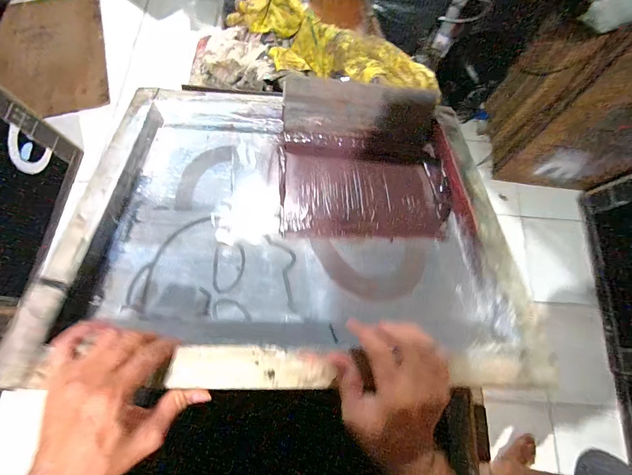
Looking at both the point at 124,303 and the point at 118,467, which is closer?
the point at 118,467

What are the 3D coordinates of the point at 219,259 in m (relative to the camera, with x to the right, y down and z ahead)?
(-0.133, 0.030, 0.408)

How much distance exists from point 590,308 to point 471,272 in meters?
1.467

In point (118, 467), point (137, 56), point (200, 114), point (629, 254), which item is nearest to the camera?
point (118, 467)

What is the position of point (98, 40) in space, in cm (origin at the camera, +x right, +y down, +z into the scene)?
(-117.6, -106.3, 158.5)

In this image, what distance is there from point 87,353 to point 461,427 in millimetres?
541

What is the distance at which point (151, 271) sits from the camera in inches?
15.37

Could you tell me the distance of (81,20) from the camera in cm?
154.8

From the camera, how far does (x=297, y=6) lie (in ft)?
1.997

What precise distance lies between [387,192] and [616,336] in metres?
1.481

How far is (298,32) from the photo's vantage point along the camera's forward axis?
0.609m

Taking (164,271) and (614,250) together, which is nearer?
(164,271)

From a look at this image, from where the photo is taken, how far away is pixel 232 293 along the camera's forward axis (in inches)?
15.13

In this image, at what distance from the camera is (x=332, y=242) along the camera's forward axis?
43.3 cm

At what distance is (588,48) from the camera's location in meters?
1.022

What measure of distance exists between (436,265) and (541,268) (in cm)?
138.3

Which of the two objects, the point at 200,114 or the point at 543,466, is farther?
the point at 543,466

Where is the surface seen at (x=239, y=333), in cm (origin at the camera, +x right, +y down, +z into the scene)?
(-9.3, 11.5, 35.9)

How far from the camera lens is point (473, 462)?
0.478 metres

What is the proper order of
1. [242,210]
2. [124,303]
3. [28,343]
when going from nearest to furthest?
[28,343] < [124,303] < [242,210]

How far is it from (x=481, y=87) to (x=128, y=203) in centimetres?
147.8

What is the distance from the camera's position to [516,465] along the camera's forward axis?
3.461ft

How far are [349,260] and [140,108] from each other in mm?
430
